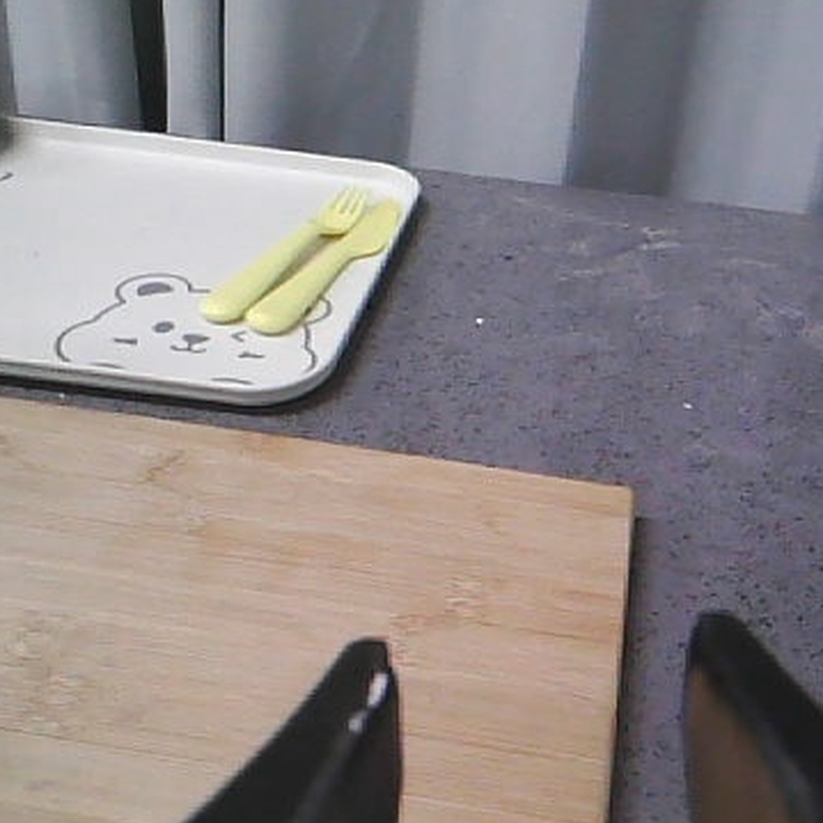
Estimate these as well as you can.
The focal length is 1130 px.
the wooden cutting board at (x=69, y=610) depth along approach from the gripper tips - 208 millimeters.
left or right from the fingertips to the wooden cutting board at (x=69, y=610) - Left.
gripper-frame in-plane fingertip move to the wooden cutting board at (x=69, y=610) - Left by 147 millimeters and down by 113 millimeters.
